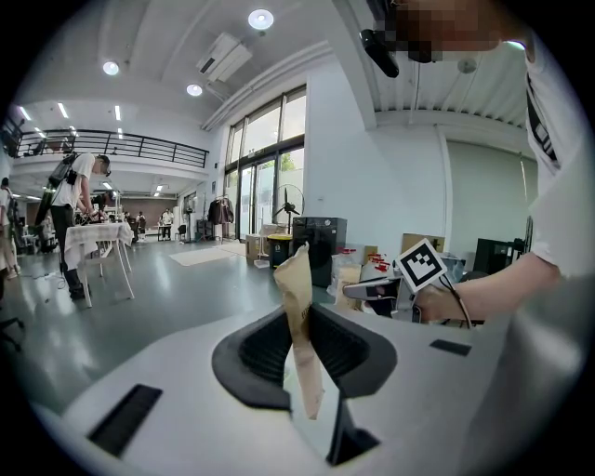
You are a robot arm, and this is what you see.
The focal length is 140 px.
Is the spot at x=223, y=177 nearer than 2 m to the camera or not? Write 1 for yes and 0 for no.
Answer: 0
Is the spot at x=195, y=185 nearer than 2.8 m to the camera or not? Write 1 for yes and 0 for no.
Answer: 0
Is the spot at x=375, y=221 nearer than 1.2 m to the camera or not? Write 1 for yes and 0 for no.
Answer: 0
